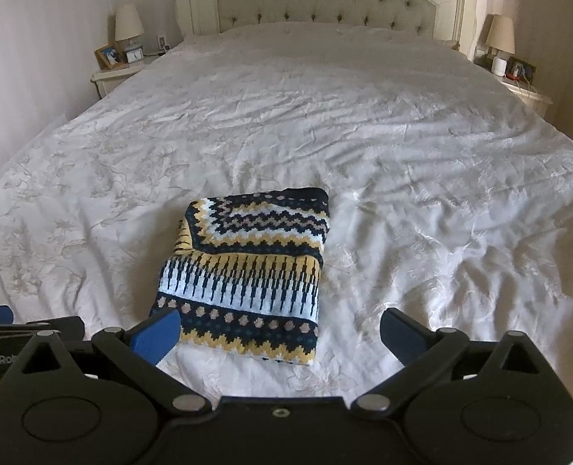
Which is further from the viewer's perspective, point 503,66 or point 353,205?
point 503,66

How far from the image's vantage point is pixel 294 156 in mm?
615

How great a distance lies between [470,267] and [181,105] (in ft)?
2.861

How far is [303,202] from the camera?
1.489ft

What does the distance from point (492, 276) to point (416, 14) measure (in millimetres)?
1546

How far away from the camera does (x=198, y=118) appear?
31.12 inches

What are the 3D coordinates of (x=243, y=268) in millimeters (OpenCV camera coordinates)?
(-51, 43, 366)

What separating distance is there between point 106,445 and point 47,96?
1701 millimetres

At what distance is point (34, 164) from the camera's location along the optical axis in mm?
625

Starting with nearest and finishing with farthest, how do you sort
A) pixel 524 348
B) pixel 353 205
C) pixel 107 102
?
pixel 524 348 → pixel 353 205 → pixel 107 102

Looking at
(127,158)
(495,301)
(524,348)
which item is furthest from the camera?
(127,158)

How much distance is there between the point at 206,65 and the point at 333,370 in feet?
4.269

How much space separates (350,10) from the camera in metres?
1.295

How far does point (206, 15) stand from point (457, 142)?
5.114 feet

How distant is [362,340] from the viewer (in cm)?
30.5

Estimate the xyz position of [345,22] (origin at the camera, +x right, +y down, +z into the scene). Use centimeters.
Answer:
(31.4, -111.4, 134.9)

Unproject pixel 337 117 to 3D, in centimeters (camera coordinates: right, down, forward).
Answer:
(12.9, -29.4, 74.8)

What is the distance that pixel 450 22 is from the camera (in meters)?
1.196

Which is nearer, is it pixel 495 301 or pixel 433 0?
pixel 495 301

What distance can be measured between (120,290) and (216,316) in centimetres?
15.9

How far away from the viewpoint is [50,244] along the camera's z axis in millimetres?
444

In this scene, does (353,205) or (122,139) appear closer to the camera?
(353,205)

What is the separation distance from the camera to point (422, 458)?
0.039 m
